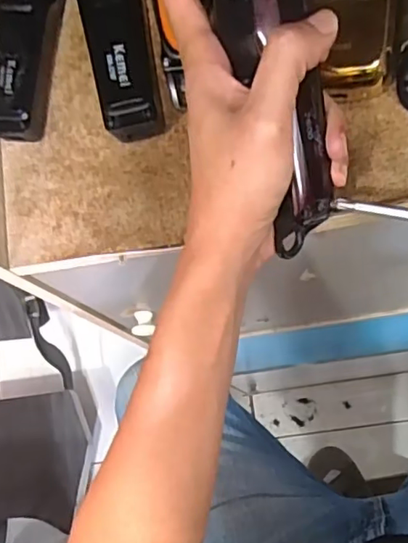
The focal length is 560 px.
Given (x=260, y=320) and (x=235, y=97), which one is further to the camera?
(x=260, y=320)

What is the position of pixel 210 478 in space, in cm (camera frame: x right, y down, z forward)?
(0.3, 13.8, 35.4)

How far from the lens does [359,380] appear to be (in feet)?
3.754

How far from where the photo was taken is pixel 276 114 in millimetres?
279

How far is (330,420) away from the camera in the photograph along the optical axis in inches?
45.15

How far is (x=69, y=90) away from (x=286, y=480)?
1.452 ft

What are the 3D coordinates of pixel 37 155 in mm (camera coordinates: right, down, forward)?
(-109, -73, 419)

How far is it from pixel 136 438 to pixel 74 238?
14.1cm

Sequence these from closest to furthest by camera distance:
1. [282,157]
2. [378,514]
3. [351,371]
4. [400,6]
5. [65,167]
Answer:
1. [282,157]
2. [400,6]
3. [65,167]
4. [378,514]
5. [351,371]

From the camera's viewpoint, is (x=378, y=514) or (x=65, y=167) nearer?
(x=65, y=167)

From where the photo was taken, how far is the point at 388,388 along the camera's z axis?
1.117 metres

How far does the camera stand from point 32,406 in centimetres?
113.8

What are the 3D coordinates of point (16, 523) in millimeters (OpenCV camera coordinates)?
(-285, 383, 830)

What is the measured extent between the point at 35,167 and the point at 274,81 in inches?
7.93

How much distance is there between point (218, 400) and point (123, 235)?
0.125m

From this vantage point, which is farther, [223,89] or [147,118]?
[147,118]

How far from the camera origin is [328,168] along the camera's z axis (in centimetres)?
32.2

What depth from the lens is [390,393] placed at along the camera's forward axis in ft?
3.654

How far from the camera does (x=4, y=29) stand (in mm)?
412

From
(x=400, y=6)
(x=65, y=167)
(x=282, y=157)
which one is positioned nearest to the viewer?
(x=282, y=157)

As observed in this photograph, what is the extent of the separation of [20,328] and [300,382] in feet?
1.862

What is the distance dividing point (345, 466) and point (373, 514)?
44.8cm

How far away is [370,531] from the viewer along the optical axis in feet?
1.649
